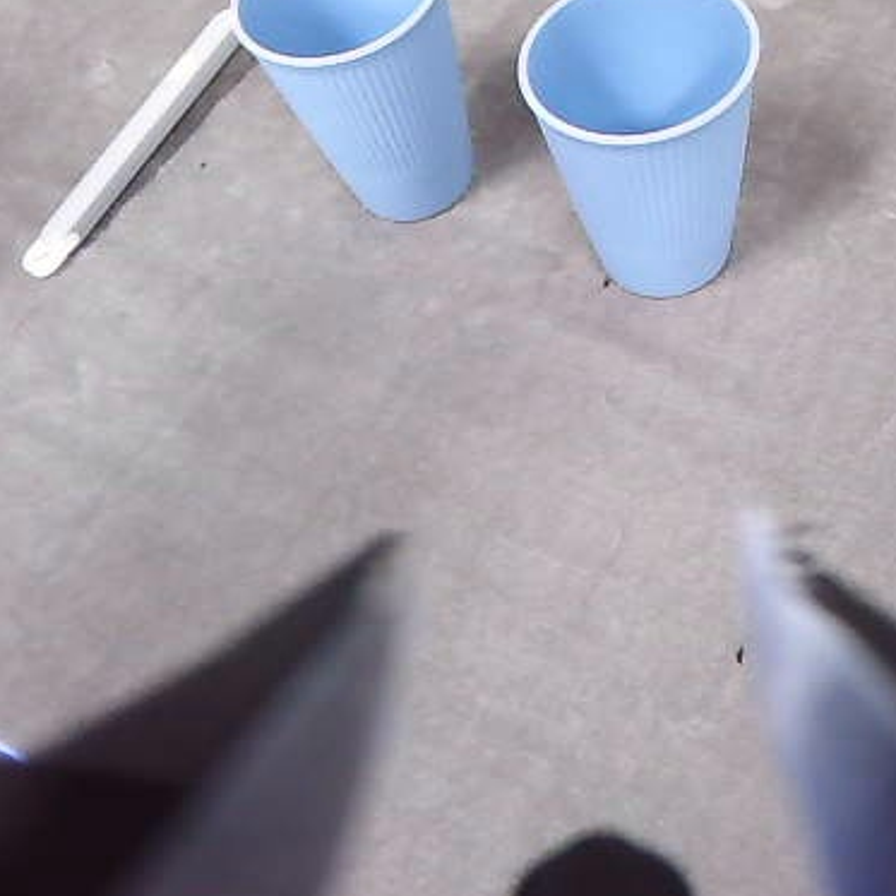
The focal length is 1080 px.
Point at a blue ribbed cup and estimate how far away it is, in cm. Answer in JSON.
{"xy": [339, 13], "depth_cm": 45.3}
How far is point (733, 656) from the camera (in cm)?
36.2
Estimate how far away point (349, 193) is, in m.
0.499
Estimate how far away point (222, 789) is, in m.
0.076
